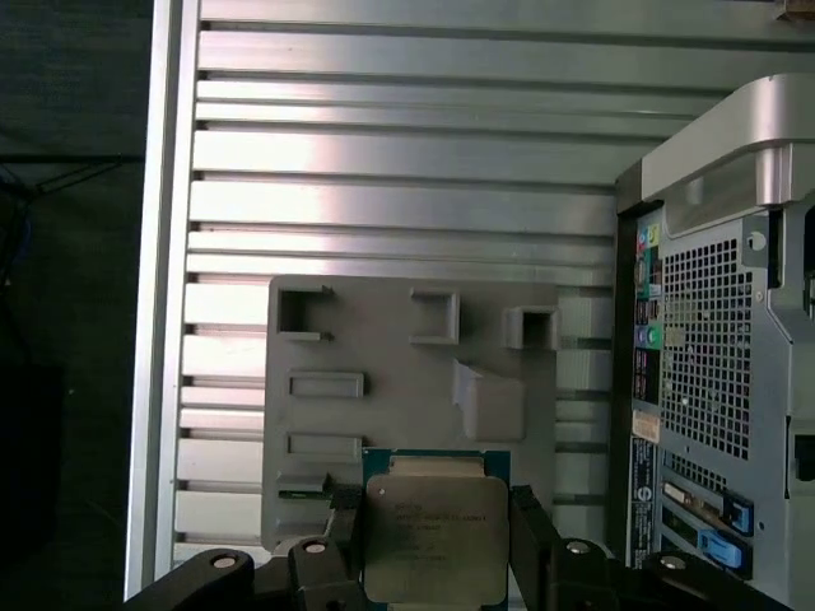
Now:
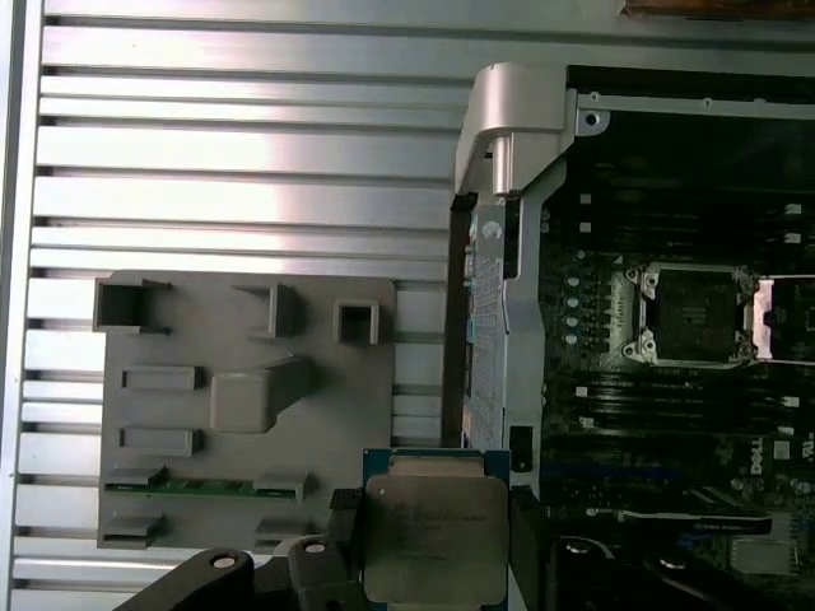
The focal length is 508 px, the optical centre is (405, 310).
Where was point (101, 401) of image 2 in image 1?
[262, 408]
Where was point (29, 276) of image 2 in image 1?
[186, 281]
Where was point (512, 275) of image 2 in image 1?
[775, 285]
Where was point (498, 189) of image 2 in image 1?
[765, 199]
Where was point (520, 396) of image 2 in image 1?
[805, 404]
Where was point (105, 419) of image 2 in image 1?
[268, 425]
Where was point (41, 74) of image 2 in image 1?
[197, 79]
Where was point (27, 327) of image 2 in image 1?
[184, 333]
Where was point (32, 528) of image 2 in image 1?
[190, 535]
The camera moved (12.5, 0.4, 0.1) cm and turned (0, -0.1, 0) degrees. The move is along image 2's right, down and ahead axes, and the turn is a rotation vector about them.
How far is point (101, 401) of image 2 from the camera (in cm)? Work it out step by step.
Match in image 1: (262, 408)
Lens distortion: small
With the camera's turn undone = (262, 408) rotated by (0, 0.1, 0) degrees = (263, 408)
Disparity in x = 263 − 101 = 162 px
Pixels from centre = 263 − 405 = -142 px
Depth = (focal length × move right − pixels from centre × move ahead) ÷ disparity = (508 × 12.5 − (-142) × 0.1) ÷ 162 = (6350 − (-14.2)) ÷ 162 = 6364.2 ÷ 162 = 39.3 cm
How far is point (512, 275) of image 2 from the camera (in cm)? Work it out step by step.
Match in image 1: (775, 285)
Lens distortion: small
With the camera's turn undone = (775, 285) rotated by (0, 0.1, 0) degrees = (776, 285)
Disparity in x = 776 − 512 = 264 px
Pixels from centre = 776 − 405 = 371 px
Depth = (focal length × move right − pixels from centre × move ahead) ÷ disparity = (508 × 12.5 − 371 × 0.1) ÷ 264 = (6350 − 37.1) ÷ 264 = 6312.9 ÷ 264 = 23.9 cm
